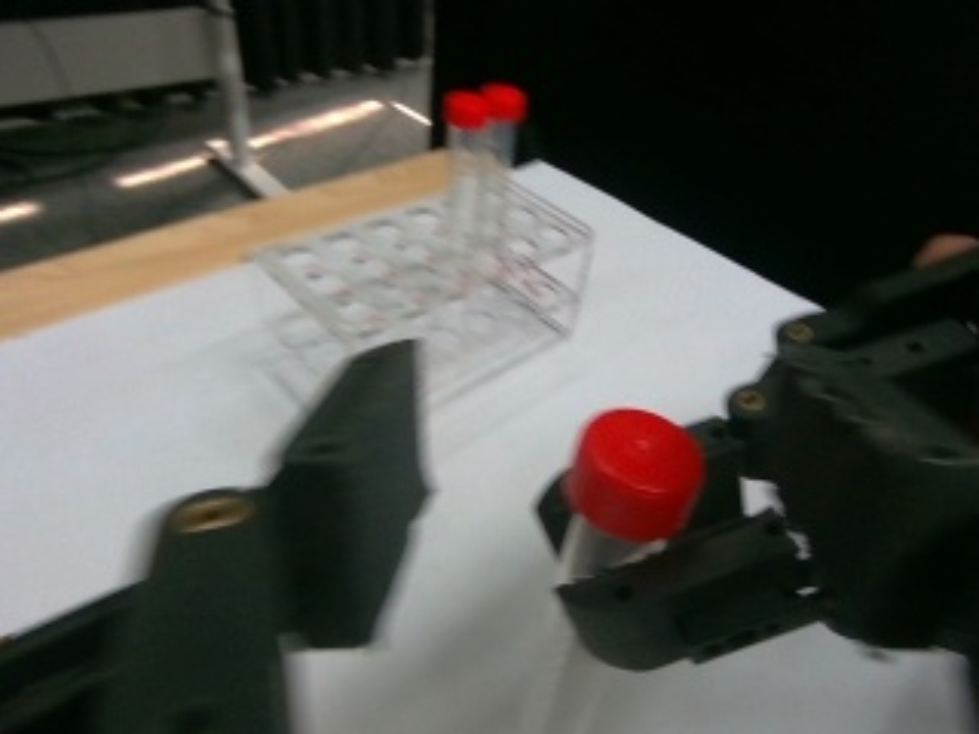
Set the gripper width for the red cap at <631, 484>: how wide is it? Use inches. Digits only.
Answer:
0.8
